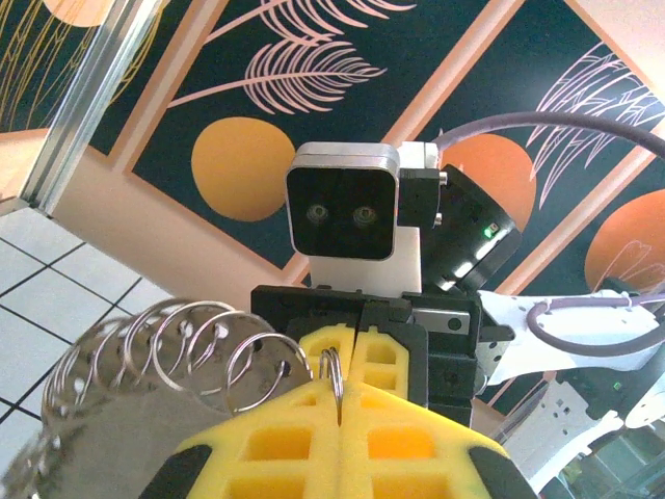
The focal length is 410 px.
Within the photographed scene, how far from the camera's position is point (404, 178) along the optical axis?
15.3 centimetres

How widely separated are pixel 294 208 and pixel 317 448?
0.113 meters

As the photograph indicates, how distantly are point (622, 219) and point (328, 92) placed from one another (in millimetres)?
571

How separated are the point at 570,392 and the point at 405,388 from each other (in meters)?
0.384

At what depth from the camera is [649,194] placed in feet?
2.351

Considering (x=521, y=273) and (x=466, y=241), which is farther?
(x=521, y=273)

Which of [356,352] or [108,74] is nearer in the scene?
[356,352]

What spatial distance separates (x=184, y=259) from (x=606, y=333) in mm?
647

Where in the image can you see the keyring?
[178, 341]

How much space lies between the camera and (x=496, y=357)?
0.961 feet

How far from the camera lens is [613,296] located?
0.376 meters

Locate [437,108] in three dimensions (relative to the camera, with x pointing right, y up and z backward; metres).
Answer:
(0.173, 0.230, -0.659)

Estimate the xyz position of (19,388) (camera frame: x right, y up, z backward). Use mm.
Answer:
(-312, -137, -407)

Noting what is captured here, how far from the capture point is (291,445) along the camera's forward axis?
2.86 inches

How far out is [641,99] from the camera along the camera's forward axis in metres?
0.656

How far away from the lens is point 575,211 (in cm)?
72.7

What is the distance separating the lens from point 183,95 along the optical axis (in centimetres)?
64.5

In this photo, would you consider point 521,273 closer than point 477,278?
No
